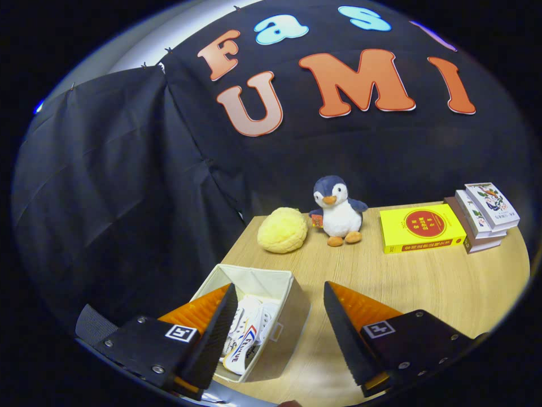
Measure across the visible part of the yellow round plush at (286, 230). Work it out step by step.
True span: about 14.3 cm
Endpoints: (258, 230), (306, 230)
Span in the image = 306 - 258 = 48 px
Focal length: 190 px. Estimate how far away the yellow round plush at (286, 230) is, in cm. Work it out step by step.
Distance = focal length * true span / span in the image = 190 * 14.3 / 48 = 56.6 cm
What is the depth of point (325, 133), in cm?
62.5
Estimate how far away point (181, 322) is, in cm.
7.7
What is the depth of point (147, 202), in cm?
74.2
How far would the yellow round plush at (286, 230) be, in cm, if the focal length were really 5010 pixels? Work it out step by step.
Distance = focal length * true span / span in the image = 5010 * 14.3 / 48 = 1492.6 cm
